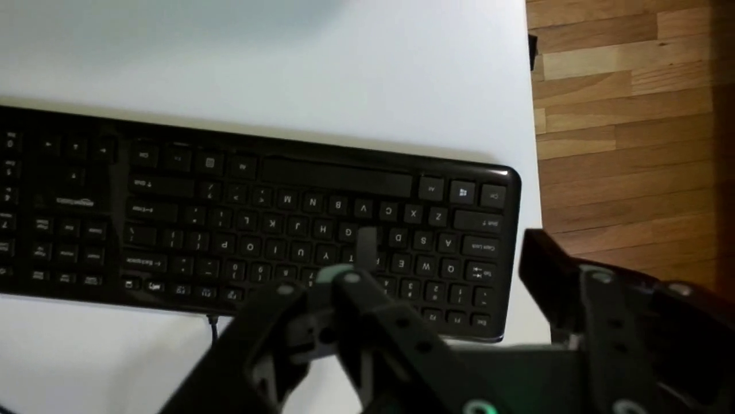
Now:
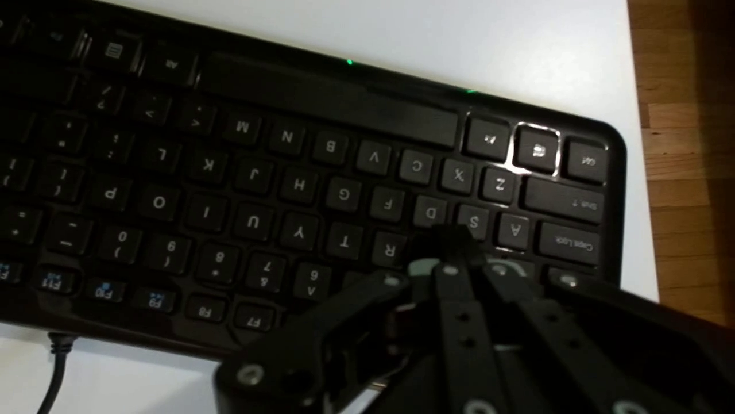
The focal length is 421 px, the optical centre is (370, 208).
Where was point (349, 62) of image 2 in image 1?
[348, 149]
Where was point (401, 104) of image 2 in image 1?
[377, 174]
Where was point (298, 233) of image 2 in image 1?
[325, 256]
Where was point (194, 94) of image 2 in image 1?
[258, 183]
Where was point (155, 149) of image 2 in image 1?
[242, 217]
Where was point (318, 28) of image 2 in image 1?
[323, 122]
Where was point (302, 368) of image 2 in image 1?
on the gripper
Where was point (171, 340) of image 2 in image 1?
hidden
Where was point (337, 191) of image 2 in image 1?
[344, 230]
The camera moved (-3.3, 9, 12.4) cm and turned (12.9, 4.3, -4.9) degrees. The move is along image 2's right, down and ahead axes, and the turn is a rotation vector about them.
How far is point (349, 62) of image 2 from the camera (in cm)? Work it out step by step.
In image 1: (348, 149)
Lens distortion: small
With the camera's turn undone = (348, 149) rotated by (-12.9, -4.3, 4.9) degrees = (317, 241)
Parallax in y = 241 - 62 = 179 px
Pixels from centre = 241 - 208 = 33 px
Depth = (focal length * move down - pixels from centre * move ahead) / parallax = (421 * 9 - 33 * 12.4) / 179 = (3789 - 409.2) / 179 = 3379.8 / 179 = 18.9 cm
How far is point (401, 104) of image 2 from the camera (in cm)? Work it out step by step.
In image 1: (377, 174)
Lens distortion: small
With the camera's turn undone = (377, 174) rotated by (-12.9, -4.3, 4.9) degrees = (344, 269)
Parallax in y = 269 - 104 = 165 px
Pixels from centre = 269 - 208 = 61 px
Depth = (focal length * move down - pixels from centre * move ahead) / parallax = (421 * 9 - 61 * 12.4) / 165 = (3789 - 756.4) / 165 = 3032.6 / 165 = 18.4 cm
